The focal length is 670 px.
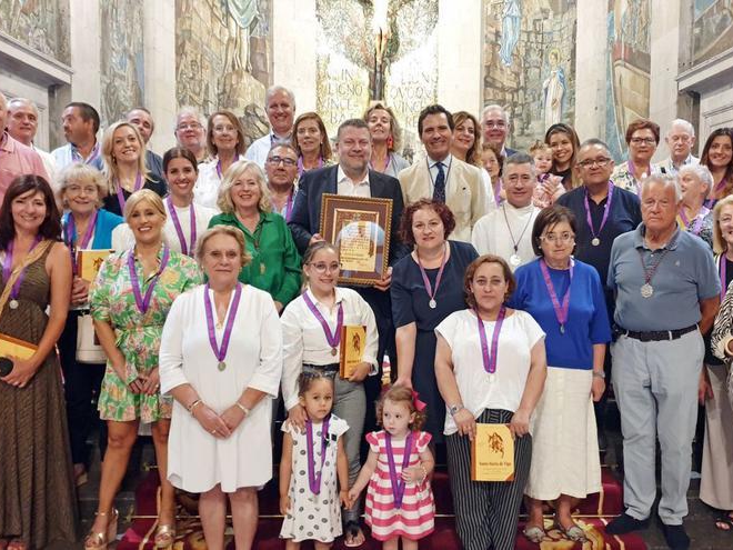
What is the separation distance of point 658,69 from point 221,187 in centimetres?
1135

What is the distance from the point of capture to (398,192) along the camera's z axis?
5.48 metres

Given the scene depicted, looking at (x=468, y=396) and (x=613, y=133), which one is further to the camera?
(x=613, y=133)

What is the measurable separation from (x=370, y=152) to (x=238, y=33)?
14.5 m

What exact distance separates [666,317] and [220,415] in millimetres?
3034

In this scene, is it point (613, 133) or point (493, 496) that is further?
point (613, 133)

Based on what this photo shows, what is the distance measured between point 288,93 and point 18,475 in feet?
14.4

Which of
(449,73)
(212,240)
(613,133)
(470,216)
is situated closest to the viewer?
(212,240)

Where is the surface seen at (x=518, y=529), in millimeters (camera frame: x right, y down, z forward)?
(1093, 1834, 4785)

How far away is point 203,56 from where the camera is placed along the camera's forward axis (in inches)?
664

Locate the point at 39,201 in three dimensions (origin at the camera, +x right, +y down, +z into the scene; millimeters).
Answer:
(-2187, -490, 4525)

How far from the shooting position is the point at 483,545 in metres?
4.32

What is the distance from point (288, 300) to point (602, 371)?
2.32 meters

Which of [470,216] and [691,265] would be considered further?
[470,216]

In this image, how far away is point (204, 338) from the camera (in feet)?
13.7

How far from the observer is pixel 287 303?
16.5ft

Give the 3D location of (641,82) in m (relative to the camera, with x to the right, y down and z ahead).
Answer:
(5.80, -4.06, 13.94)

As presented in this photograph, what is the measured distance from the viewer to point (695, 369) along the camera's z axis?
14.8 feet

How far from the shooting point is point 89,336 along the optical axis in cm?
480

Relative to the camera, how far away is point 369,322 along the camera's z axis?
4.67 metres

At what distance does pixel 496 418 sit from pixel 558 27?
1593 cm

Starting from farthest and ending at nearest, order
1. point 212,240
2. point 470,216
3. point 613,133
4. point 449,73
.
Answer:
point 449,73
point 613,133
point 470,216
point 212,240

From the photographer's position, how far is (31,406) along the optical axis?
4602mm
